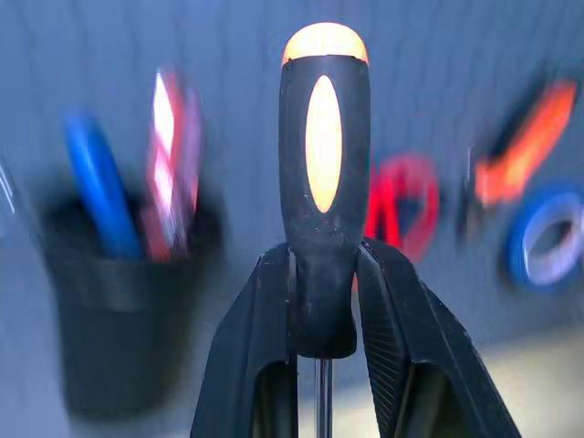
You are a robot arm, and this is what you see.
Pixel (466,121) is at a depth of 12.9 in.
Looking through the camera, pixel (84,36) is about 8.1 in away.
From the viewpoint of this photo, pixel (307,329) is 3.6 in away.
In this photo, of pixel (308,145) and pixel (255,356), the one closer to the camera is pixel (255,356).
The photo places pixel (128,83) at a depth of 8.8 in.
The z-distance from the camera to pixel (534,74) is 13.1 in.
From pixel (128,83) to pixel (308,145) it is 7.4 in.
